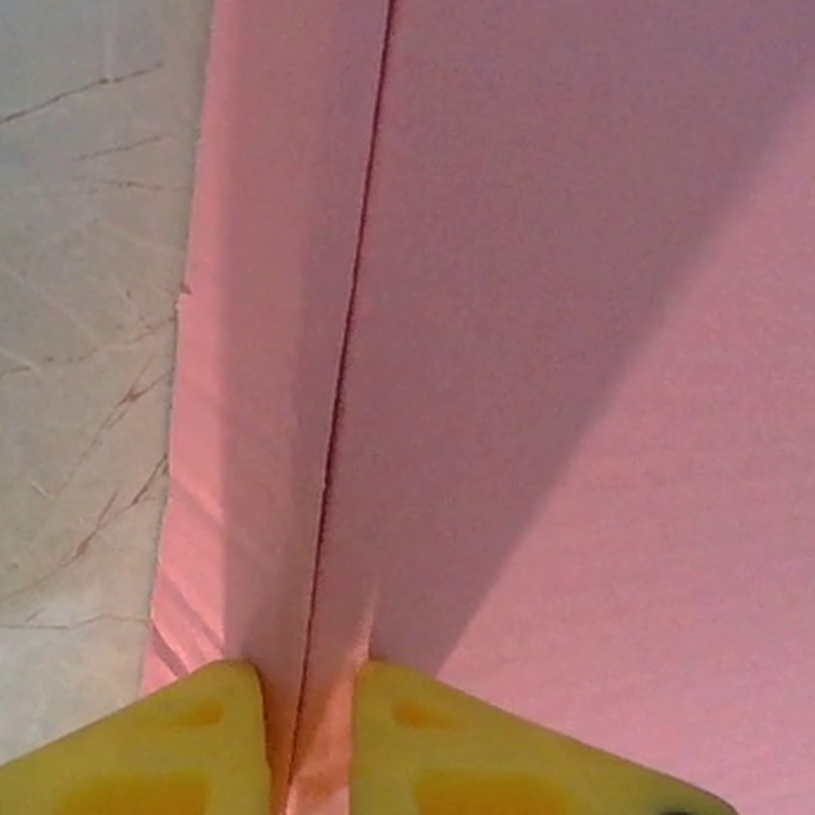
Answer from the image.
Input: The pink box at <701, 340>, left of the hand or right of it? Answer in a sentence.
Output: To reach the pink box at <701, 340>, the hand has to go right.
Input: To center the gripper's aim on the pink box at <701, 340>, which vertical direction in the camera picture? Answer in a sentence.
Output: Seen from the hand camera, aiming at the pink box at <701, 340> calls for a shift up.
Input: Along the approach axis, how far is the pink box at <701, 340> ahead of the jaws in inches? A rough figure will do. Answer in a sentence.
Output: Along where the gripper points, the separation between its tips and the pink box at <701, 340> is 1 in.
